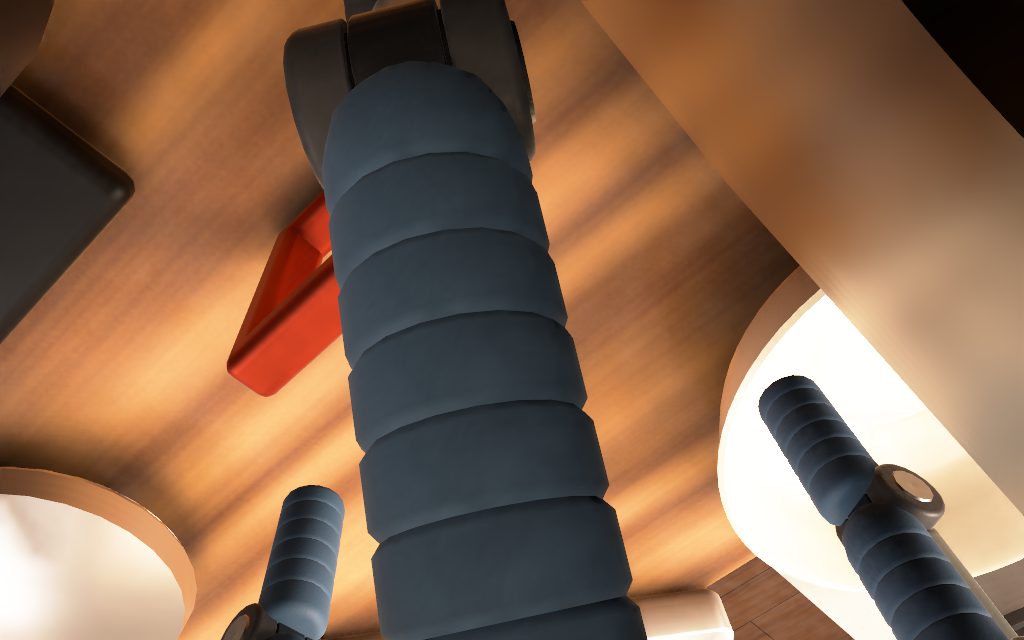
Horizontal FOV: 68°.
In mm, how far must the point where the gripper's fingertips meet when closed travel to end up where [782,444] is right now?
67

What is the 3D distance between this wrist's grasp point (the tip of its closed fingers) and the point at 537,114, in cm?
10.7

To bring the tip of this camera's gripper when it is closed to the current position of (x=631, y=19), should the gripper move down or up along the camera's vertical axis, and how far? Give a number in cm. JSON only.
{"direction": "up", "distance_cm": 4.1}

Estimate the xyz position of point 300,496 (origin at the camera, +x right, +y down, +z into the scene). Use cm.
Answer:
(-5.3, 4.4, 18.9)

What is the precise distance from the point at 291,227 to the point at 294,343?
0.076 meters

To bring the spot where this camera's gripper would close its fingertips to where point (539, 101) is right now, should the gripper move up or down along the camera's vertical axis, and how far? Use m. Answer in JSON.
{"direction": "up", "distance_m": 0.077}

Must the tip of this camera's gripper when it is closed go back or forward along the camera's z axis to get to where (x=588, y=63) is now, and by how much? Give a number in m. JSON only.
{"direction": "forward", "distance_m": 0.071}

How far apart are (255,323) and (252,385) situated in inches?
0.70

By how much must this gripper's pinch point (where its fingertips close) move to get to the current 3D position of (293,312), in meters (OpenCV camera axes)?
(-0.057, -0.006, 0.014)

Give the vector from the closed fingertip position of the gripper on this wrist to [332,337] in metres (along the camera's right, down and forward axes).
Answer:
(-0.048, 0.001, 0.019)

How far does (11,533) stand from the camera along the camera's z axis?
28.0cm

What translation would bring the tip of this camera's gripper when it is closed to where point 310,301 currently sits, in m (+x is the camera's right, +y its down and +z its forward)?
(-0.052, -0.009, 0.013)

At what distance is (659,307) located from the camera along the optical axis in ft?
0.981

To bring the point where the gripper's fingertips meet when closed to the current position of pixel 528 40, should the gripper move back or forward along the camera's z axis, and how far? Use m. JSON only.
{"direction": "forward", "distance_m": 0.065}

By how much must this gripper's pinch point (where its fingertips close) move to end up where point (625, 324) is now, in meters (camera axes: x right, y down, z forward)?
(0.044, -0.002, 0.126)

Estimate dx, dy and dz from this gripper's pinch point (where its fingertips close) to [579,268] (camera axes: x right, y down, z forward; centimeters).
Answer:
(2.4, -2.4, 11.1)

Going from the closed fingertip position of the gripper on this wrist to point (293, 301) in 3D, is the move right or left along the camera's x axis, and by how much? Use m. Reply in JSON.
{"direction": "left", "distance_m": 0.057}

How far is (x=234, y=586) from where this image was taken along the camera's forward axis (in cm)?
36.1

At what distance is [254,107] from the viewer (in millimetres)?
245
